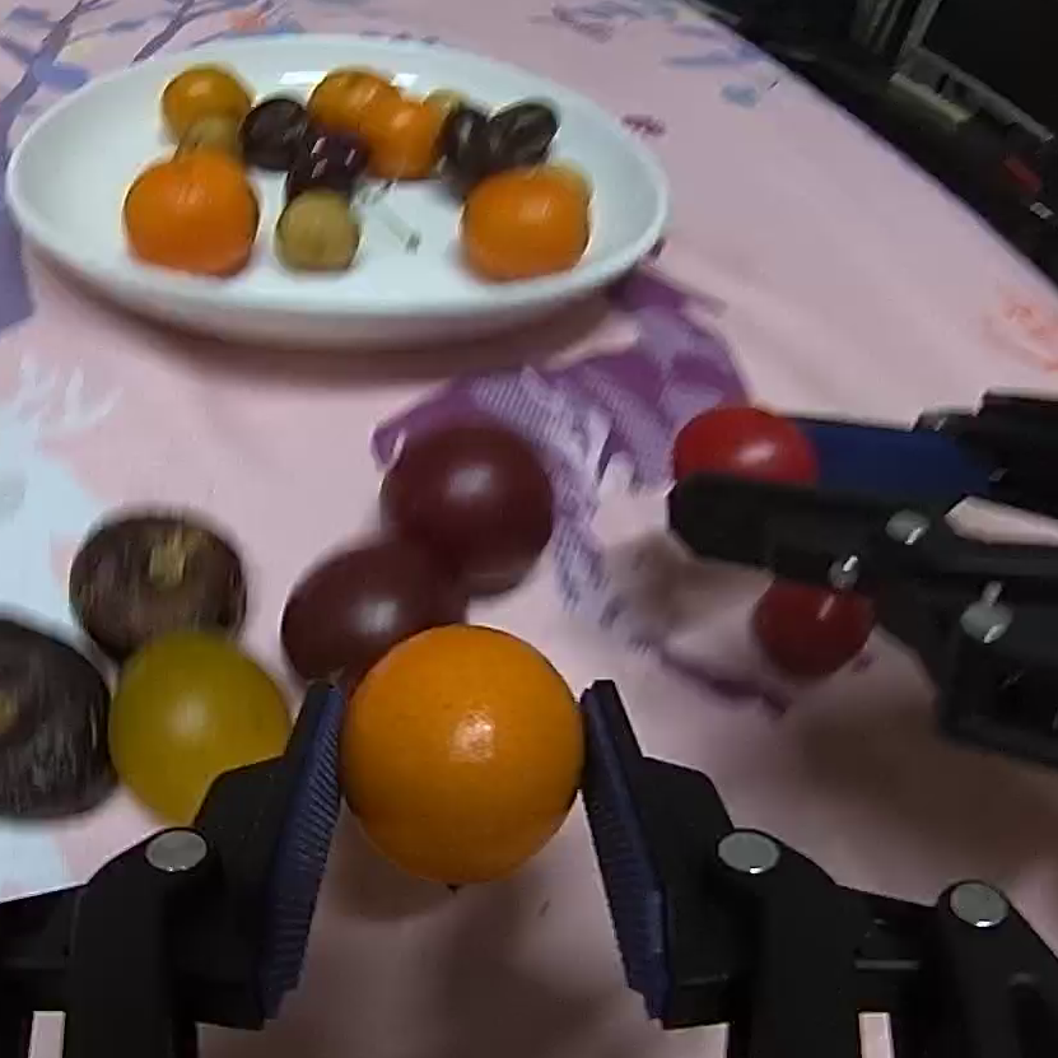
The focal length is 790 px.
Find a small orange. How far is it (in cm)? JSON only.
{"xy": [466, 728], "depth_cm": 10.0}
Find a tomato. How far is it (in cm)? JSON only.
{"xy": [741, 441], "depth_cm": 15.0}
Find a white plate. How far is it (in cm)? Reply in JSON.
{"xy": [84, 153], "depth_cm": 27.2}
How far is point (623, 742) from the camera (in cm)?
10.0
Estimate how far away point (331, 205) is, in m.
0.24
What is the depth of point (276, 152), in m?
0.29
